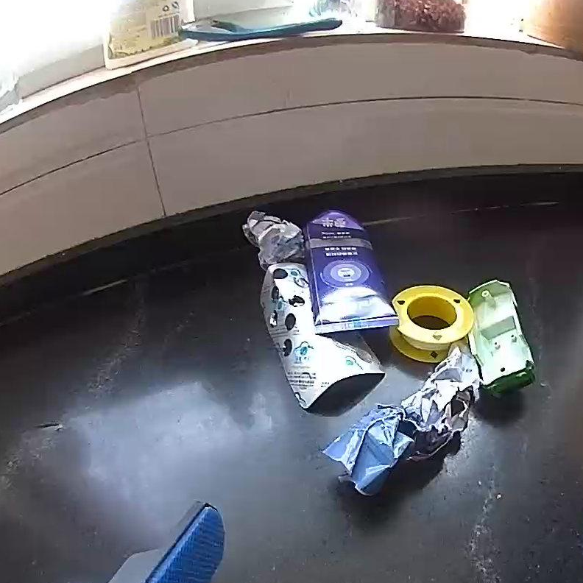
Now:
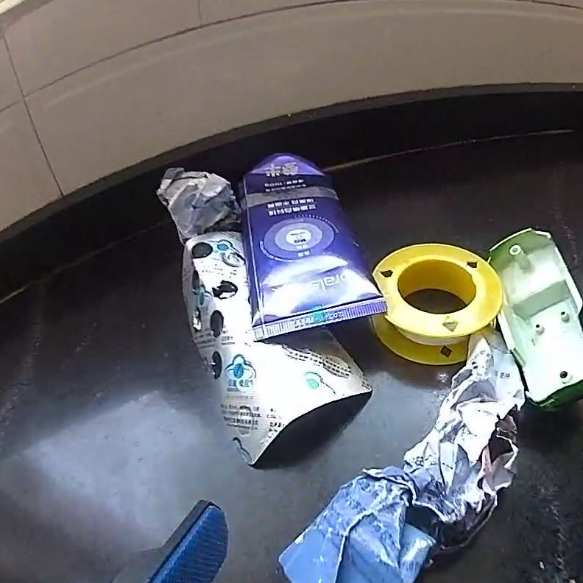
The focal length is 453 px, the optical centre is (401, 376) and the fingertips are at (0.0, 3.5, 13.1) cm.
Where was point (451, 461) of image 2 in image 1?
[427, 408]
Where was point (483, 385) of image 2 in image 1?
[452, 372]
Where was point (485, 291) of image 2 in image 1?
[462, 318]
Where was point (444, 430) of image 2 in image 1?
[425, 392]
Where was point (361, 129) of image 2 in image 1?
[392, 196]
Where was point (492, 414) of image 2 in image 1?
[455, 386]
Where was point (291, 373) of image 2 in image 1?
[337, 355]
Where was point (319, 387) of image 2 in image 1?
[353, 365]
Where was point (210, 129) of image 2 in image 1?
[284, 184]
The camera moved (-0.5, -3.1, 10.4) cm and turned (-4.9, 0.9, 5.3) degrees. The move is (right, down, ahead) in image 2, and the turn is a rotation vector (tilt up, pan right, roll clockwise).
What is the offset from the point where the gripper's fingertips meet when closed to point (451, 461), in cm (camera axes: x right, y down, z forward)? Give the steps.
In image 1: (427, 408)
Lens distortion: small
Without the rotation = (427, 408) rotated by (4.9, -0.9, -5.3) degrees = (421, 367)
Shift in y = 367 - 461 = -94 px
Pixels from centre = 367 - 376 = -9 px
Depth = (focal length × move down - pixels from centre × move ahead) / shift = (453 × (-3.1) - (-9) × 10.4) / (-94) = (-1404.3 - (-93.6)) / (-94) = -1310.7 / (-94) = 13.9 cm
Right of the camera = (x - centre x) × depth / focal length = (451 - 401) × 13.9 / 453 = 1.5 cm
Down from the camera = (y - centre y) × depth / focal length = (461 - 376) × 13.9 / 453 = 2.6 cm
From the fingertips = (right, down, depth) - fingertips = (1.5, 2.6, 13.9) - (0.0, 3.5, 13.1) = (1.5, -0.9, 0.8) cm
Between the fingers? maybe
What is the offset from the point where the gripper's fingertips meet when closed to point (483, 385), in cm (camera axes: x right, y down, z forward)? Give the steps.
In image 1: (452, 372)
Lens distortion: small
Without the rotation = (452, 372) rotated by (4.9, -0.9, -5.3) degrees = (443, 329)
Shift in y = 329 - 385 = -56 px
Pixels from centre = 329 - 376 = -47 px
Depth = (focal length × move down - pixels from centre × move ahead) / shift = (453 × (-3.1) - (-47) × 10.4) / (-56) = (-1404.3 - (-488.8)) / (-56) = -915.5 / (-56) = 16.3 cm
Right of the camera = (x - centre x) × depth / focal length = (483 - 401) × 16.3 / 453 = 3.0 cm
Down from the camera = (y - centre y) × depth / focal length = (385 - 376) × 16.3 / 453 = 0.3 cm
From the fingertips = (right, down, depth) - fingertips = (3.0, 0.3, 16.3) - (0.0, 3.5, 13.1) = (3.0, -3.2, 3.2) cm
Between the fingers? no
